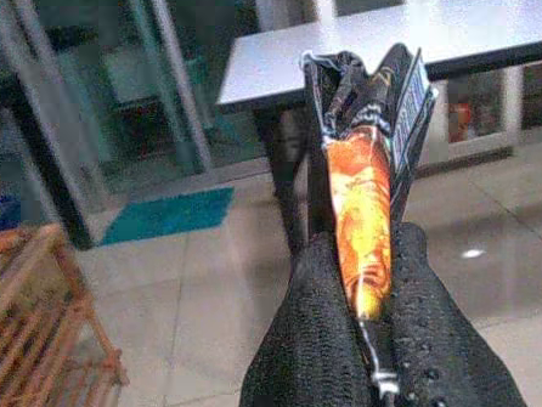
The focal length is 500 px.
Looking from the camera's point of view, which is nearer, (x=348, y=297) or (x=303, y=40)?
(x=348, y=297)

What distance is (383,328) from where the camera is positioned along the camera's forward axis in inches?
2.56

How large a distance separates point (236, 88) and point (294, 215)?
22.0cm

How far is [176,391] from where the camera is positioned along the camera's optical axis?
114.4cm

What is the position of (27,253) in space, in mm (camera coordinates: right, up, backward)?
(-470, -97, -1001)

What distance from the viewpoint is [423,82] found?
0.112 metres

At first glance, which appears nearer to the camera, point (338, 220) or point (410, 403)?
point (410, 403)

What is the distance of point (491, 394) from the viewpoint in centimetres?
5.8

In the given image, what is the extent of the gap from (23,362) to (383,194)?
3.518ft

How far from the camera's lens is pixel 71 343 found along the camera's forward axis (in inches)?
40.55

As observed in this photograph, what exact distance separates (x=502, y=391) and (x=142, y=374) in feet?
4.169

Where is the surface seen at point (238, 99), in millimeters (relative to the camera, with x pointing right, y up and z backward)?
(-45, 149, -722)

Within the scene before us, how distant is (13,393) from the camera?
3.034 feet

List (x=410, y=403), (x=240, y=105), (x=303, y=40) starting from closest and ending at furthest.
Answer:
1. (x=410, y=403)
2. (x=240, y=105)
3. (x=303, y=40)

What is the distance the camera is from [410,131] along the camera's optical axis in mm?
108

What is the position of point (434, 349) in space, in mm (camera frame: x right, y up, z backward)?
(21, -19, -61)

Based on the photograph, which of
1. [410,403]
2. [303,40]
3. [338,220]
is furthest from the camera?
[303,40]

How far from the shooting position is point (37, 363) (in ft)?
3.316

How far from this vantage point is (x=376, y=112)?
98 mm

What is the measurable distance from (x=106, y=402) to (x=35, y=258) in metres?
0.396

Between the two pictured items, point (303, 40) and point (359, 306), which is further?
point (303, 40)

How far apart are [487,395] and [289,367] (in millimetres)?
25
